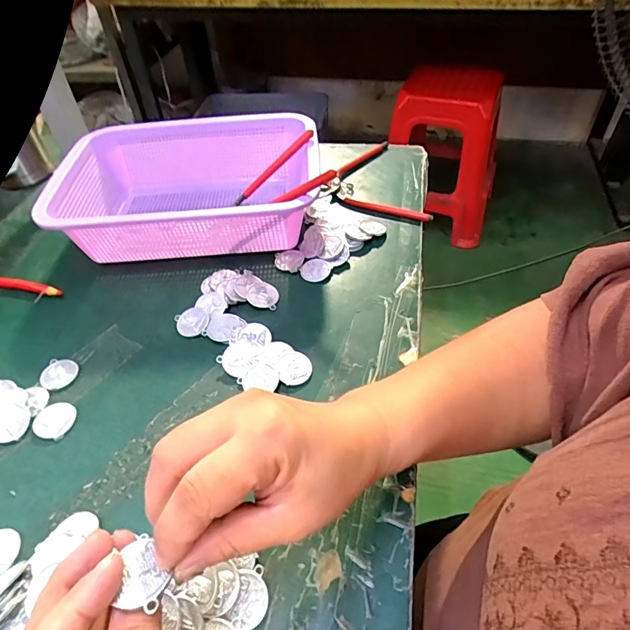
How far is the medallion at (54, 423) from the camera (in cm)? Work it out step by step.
Edge pixels: (32, 421), (75, 421)
Real size ≈ 3.3 cm
Size in the image = 75 − 32 = 43 px
Focal length ≈ 450 px
Depth = focal length × real size ÷ size in the image = 450 × 3.3 ÷ 43 = 34.5 cm
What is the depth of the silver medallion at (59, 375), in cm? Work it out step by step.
Edge pixels: (40, 375), (78, 374)
Real size ≈ 3.2 cm
Size in the image = √((78 − 40)² + (375 − 374)²) = 38 px
Depth = focal length × real size ÷ size in the image = 450 × 3.2 ÷ 38 = 37.9 cm
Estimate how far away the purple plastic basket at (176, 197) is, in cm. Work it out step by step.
Edge pixels: (31, 213), (316, 191)
Real size ≈ 30.6 cm
Size in the image = √((316 − 31)² + (213 − 191)²) = 286 px
Depth = focal length × real size ÷ size in the image = 450 × 30.6 ÷ 286 = 48.1 cm
